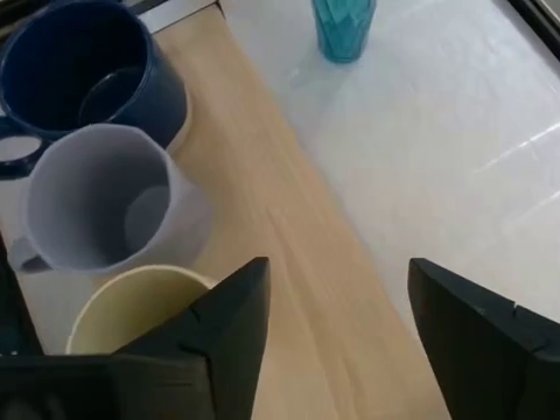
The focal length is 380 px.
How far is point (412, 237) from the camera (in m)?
0.44
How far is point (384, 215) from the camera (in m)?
0.45
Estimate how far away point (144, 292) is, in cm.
18.0
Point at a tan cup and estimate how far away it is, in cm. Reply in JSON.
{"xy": [133, 314], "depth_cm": 18.7}
